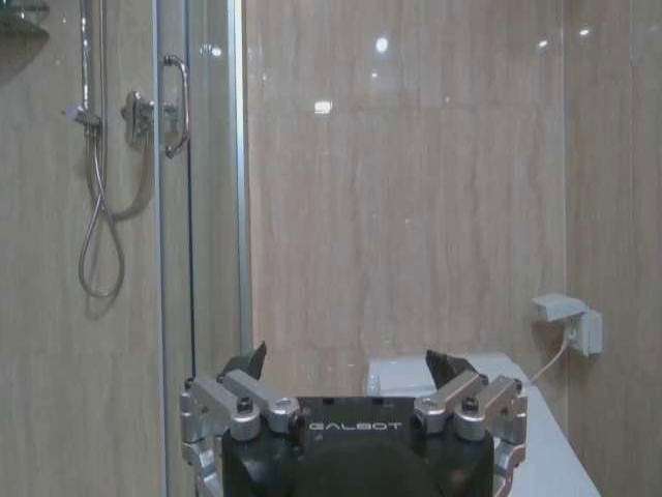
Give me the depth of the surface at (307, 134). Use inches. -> 43.9
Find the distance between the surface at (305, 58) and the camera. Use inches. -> 43.6
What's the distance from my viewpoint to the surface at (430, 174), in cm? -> 110.9
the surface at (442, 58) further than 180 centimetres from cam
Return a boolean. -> False
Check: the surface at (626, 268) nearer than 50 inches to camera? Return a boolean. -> True
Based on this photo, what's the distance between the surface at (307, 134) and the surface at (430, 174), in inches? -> 16.5
